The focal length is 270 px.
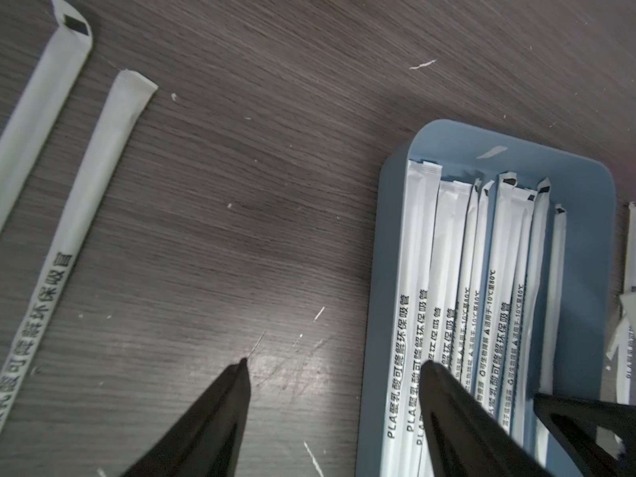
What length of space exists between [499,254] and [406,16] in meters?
0.174

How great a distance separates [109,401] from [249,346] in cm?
6.9

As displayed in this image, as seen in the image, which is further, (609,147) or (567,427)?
(609,147)

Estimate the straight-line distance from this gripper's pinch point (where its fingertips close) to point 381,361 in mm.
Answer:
74

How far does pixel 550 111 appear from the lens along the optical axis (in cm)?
22.6

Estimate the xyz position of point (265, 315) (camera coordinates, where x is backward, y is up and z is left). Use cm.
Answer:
(-15.9, -4.2, 3.0)

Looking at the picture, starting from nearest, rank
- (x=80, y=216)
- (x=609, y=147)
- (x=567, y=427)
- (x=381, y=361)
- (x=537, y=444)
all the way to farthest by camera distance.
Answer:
1. (x=80, y=216)
2. (x=381, y=361)
3. (x=567, y=427)
4. (x=537, y=444)
5. (x=609, y=147)

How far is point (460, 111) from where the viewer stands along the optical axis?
0.643ft

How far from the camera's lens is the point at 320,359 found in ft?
0.562

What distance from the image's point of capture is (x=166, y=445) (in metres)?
0.066

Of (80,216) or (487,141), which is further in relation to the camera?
(487,141)

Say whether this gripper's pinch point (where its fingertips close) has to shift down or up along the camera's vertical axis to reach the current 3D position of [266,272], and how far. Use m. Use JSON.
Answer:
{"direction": "up", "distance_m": 0.029}

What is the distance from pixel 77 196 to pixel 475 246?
23.7cm

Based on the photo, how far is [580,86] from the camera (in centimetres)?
23.7

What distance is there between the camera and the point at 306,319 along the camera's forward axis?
0.167 metres

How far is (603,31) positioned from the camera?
0.245 meters

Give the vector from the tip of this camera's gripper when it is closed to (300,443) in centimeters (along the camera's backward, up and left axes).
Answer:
(-7.3, -7.2, 1.4)

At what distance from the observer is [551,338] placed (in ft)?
0.714

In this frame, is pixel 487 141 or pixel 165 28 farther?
pixel 487 141

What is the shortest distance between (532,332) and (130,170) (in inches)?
11.70

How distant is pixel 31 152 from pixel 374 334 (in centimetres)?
19.4

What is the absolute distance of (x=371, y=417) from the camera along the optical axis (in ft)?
0.545

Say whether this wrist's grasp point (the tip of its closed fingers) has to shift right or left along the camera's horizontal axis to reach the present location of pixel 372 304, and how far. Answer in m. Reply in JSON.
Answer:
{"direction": "right", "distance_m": 0.032}

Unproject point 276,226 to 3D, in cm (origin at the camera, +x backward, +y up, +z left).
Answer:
(-15.9, 0.7, 2.4)

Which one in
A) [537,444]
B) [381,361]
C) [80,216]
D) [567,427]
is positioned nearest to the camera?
[80,216]

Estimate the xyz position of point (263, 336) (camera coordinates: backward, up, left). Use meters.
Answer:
(-0.160, -0.054, 0.032)

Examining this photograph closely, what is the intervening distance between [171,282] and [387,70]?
181 mm
